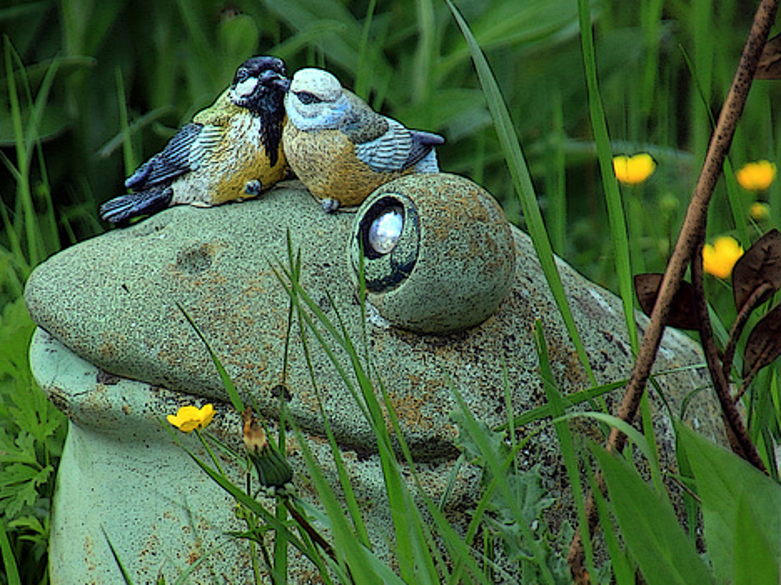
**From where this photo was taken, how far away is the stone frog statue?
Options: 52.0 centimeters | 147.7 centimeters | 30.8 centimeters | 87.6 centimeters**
87.6 centimeters

